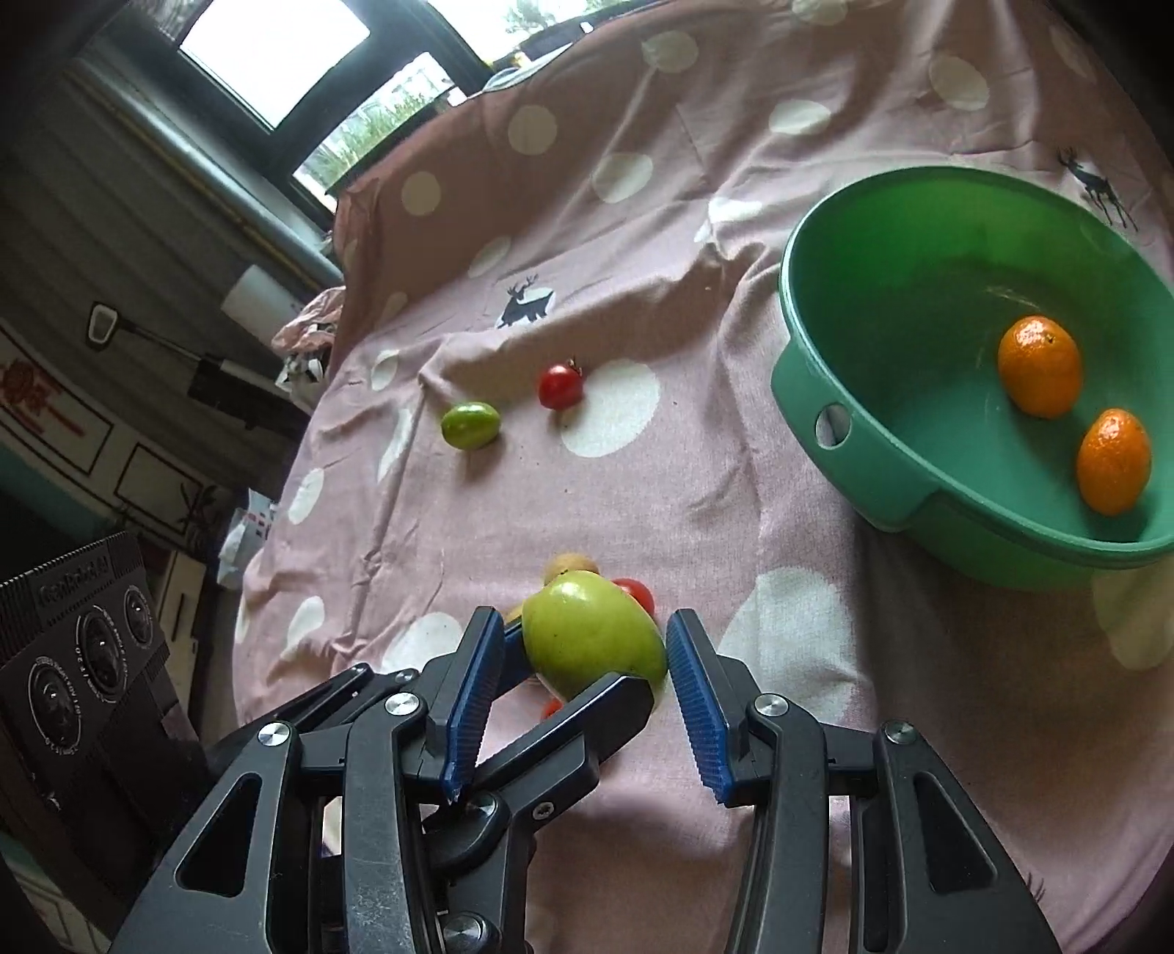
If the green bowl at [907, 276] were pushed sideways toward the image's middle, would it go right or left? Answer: left
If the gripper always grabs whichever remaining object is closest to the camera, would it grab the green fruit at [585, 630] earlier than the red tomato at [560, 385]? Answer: yes
